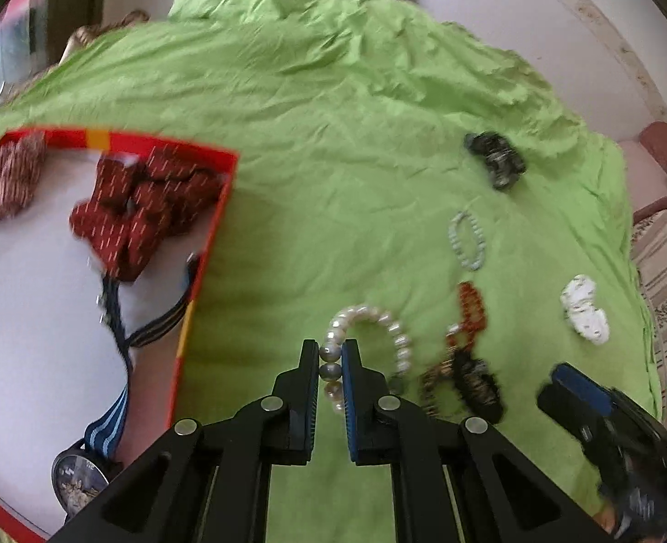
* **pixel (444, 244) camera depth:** 232mm
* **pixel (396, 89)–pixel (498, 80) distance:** 189mm
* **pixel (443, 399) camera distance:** 156mm
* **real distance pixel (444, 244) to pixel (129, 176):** 241mm
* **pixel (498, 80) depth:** 335mm
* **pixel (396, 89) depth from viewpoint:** 367mm
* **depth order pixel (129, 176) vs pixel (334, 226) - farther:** pixel (334, 226)
